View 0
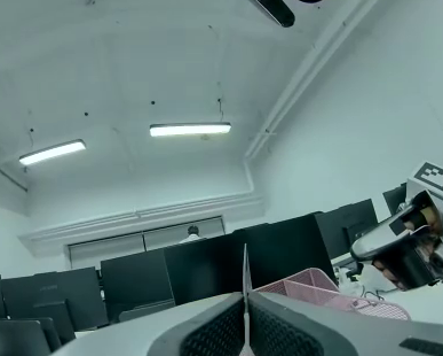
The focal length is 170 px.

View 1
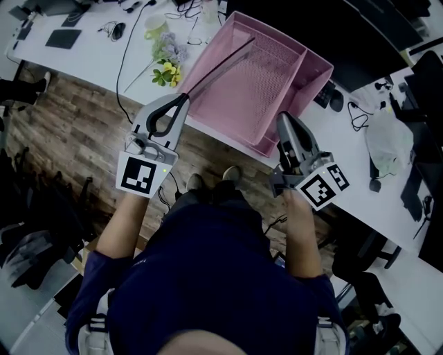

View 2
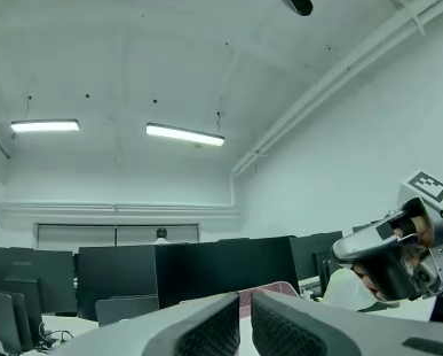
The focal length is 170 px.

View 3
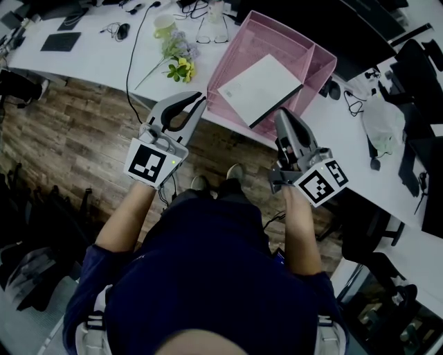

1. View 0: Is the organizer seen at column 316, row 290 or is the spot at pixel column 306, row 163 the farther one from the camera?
spot at pixel column 306, row 163
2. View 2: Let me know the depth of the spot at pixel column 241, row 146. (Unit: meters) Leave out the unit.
3.7
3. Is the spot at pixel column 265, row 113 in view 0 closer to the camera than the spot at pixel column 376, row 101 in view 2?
No
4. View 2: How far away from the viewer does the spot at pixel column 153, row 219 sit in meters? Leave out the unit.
3.2
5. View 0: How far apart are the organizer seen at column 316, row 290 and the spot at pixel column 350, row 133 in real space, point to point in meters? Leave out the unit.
2.2
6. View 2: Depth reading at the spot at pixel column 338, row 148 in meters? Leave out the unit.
2.0
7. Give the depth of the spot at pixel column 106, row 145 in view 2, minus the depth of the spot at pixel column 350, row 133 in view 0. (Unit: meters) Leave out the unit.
1.4
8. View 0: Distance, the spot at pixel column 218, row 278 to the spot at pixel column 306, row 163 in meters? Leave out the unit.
2.5
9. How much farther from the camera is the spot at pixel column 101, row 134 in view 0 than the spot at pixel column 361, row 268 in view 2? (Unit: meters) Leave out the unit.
2.5
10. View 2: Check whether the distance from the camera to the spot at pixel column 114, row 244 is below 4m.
Yes
